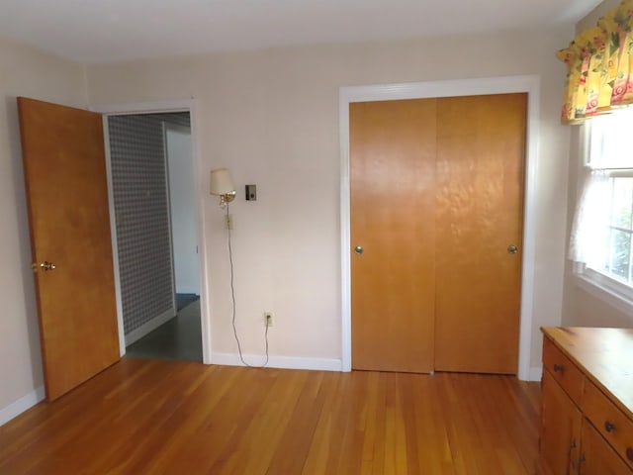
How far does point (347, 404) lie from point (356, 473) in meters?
0.67

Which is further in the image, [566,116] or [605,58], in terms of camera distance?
[566,116]

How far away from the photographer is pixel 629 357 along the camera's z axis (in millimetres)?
1616

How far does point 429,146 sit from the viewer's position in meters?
2.97

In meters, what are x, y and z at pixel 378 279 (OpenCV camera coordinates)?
(0.46, 0.31, 3.13)

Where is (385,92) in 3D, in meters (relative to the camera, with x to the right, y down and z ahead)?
(0.48, -1.01, 2.94)

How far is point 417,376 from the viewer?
10.3 ft

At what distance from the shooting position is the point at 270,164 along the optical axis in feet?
10.3

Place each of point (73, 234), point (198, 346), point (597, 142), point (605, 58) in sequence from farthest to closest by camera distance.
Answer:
point (198, 346) > point (73, 234) > point (597, 142) > point (605, 58)

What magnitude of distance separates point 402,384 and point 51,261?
255 centimetres

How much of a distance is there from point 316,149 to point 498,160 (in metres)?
1.28

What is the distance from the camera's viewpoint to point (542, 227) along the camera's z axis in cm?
288

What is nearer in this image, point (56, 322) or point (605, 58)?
point (605, 58)

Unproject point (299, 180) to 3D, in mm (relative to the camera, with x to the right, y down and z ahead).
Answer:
(-128, -420, 3127)

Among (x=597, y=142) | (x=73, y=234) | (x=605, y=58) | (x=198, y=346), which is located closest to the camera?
(x=605, y=58)

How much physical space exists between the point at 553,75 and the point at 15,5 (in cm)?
318

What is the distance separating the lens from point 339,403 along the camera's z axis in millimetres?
2795

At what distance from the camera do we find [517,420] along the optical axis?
8.34 feet

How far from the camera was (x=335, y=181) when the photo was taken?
10.1 feet

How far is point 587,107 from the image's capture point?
2262mm

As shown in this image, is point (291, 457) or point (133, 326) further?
point (133, 326)

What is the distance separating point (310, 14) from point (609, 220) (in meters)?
2.08

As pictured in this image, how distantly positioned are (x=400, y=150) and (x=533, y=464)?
202cm
